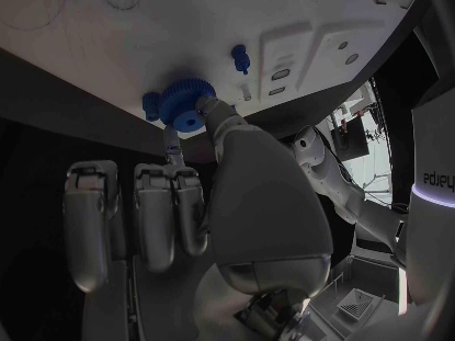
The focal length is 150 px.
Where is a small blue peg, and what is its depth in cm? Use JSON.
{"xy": [240, 56], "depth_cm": 11.8}
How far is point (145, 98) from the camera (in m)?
0.145
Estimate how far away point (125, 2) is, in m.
0.062
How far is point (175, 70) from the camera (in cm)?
12.9
